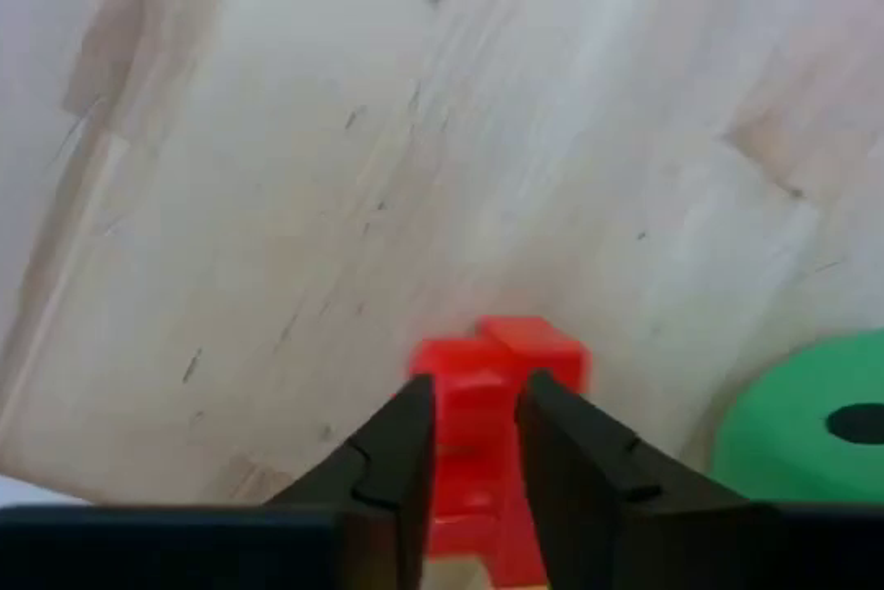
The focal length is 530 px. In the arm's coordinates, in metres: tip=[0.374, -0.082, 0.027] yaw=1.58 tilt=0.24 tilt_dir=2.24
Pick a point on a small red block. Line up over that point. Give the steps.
Small red block: pixel (491, 374)
Spot straight below the gripper: (471, 385)
Gap right in the image ~ 0.005 m
Gap up in the image ~ 0.001 m
Image right, in the arm's axes = (cos(yaw), sin(yaw)) = (cos(1.58), sin(1.58)) = (-0.009, 1.000)
Image up, in the arm's axes = (-sin(yaw), cos(yaw)) = (-1.000, -0.009)
Move = gap right * image right + gap up * image up = 0.005 * (-0.009, 1.000) + 0.001 * (-1.000, -0.009) = (-0.001, 0.005) m
Target = tip + move = (0.374, -0.082) + (-0.001, 0.005) = (0.373, -0.077) m
Distance to move = sqrt((-0.001)**2 + 0.005**2) = 0.005 m
Lined up before moving (within 0.02 m)? 0.005 < 0.02, so yes
